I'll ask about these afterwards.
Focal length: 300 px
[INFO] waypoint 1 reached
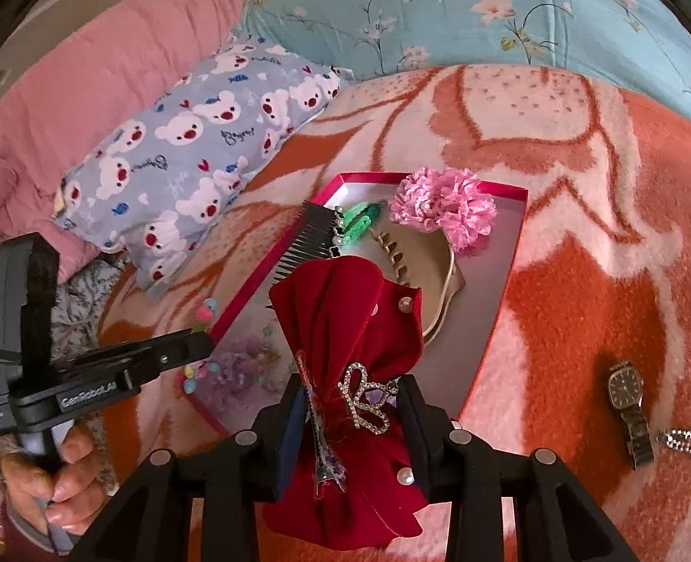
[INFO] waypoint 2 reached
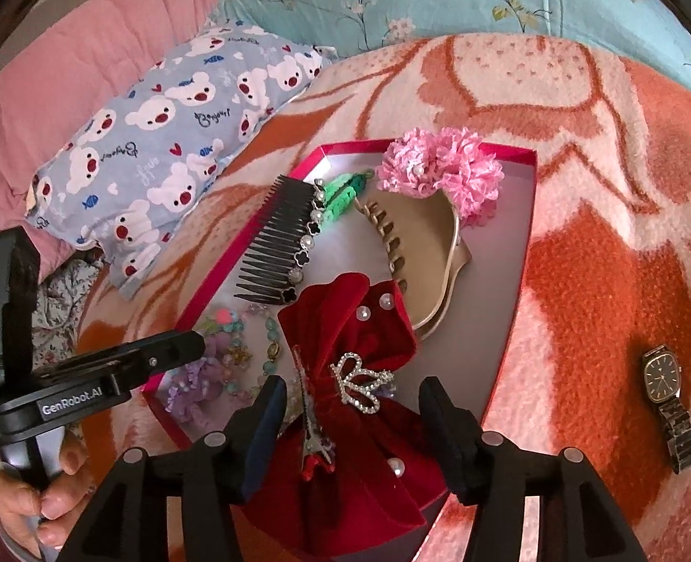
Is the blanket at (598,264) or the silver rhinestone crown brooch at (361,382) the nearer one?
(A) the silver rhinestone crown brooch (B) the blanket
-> (A) the silver rhinestone crown brooch
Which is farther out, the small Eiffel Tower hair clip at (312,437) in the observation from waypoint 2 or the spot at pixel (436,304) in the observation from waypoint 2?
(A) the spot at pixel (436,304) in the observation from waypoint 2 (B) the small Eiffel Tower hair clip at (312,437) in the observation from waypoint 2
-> (A) the spot at pixel (436,304) in the observation from waypoint 2
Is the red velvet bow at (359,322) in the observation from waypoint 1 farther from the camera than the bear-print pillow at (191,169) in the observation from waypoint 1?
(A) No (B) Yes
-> (A) No
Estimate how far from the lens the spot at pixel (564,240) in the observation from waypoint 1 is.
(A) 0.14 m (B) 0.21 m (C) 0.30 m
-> (B) 0.21 m
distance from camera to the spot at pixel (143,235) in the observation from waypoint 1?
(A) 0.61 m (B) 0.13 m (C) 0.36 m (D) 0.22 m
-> (C) 0.36 m
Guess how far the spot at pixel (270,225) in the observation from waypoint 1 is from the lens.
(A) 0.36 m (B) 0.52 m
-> (A) 0.36 m
